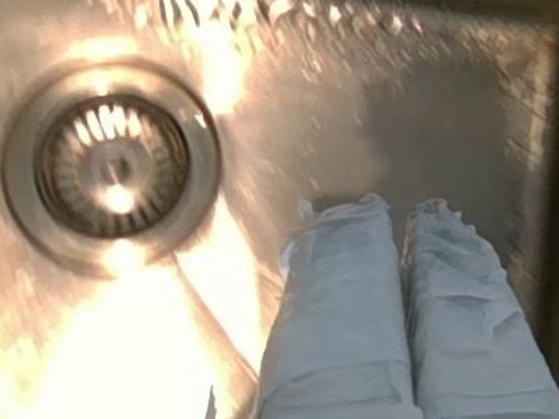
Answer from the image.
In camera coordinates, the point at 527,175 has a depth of 507 millimetres.
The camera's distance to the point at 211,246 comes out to 502 millimetres.
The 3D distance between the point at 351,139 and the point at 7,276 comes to 203 millimetres.
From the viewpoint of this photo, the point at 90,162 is 506 millimetres away.
